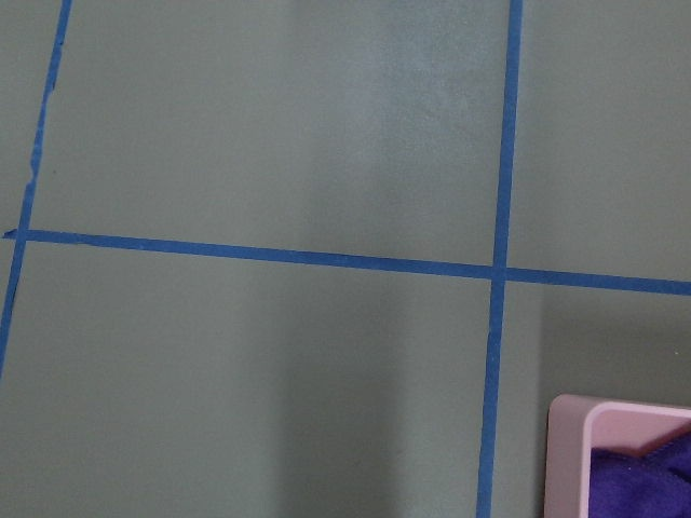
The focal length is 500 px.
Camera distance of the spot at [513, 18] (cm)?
The spot at [513, 18] sits about 40.5 centimetres away.

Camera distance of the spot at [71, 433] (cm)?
The spot at [71, 433] sits about 40.6 centimetres away.

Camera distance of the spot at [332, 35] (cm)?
The spot at [332, 35] sits about 42.3 centimetres away.

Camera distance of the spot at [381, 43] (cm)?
The spot at [381, 43] sits about 41.6 centimetres away.

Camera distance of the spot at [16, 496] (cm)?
The spot at [16, 496] sits about 40.5 centimetres away.

